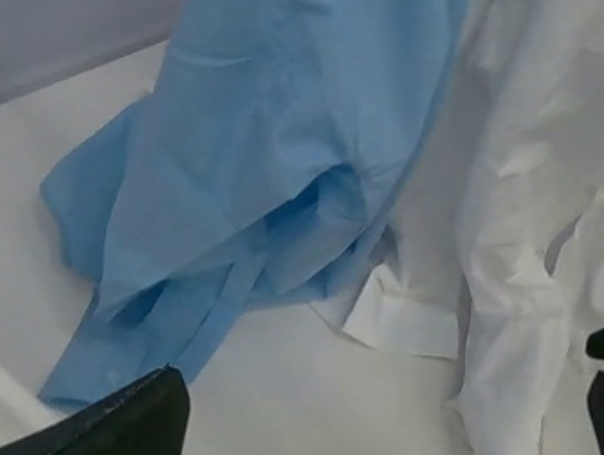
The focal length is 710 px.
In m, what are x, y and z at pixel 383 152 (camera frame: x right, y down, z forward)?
(0.049, -0.044, 0.419)

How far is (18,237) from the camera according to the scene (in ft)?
2.070

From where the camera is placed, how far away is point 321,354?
0.603m

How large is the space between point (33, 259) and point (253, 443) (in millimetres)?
243

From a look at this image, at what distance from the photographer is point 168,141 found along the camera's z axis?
41.7cm

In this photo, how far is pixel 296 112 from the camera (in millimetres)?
393

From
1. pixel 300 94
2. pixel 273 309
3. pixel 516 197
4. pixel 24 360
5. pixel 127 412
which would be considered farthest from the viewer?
pixel 273 309

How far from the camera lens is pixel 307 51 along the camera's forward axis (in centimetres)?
38.0

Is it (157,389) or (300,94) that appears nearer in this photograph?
(157,389)

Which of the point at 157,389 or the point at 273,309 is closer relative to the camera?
the point at 157,389

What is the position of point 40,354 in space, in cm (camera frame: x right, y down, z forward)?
(-20.1, 10.0, 56.8)

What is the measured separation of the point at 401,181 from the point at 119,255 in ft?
0.630

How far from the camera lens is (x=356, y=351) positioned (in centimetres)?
61.0

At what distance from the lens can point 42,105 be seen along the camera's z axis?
2.388 ft

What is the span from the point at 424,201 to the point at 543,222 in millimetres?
102

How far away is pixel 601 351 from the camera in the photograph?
31.1 centimetres

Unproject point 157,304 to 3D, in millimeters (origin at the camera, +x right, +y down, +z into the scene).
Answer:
(-116, 63, 591)

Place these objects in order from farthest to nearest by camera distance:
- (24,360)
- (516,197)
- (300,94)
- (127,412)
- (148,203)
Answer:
(24,360) → (516,197) → (148,203) → (300,94) → (127,412)

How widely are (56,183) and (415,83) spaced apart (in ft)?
1.116

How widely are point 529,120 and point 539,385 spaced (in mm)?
214

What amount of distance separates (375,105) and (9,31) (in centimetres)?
44.5

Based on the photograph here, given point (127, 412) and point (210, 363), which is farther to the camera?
point (210, 363)

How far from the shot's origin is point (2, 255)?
0.618 metres
